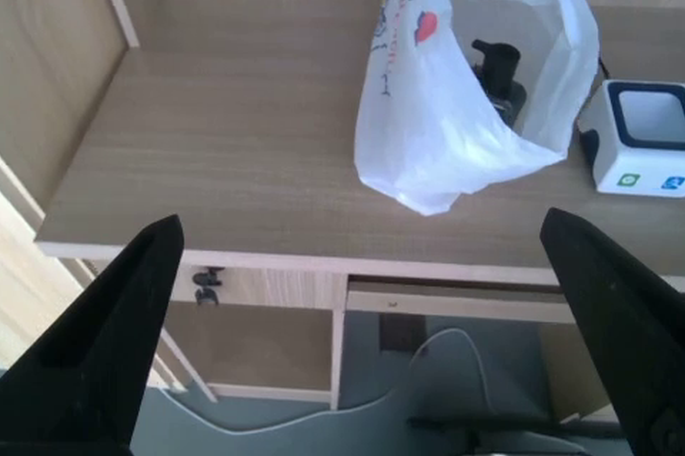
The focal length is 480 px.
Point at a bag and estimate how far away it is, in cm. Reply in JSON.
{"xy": [438, 147], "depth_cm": 38.8}
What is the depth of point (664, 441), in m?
0.083
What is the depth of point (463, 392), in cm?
107.5
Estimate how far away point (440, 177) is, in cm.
40.7
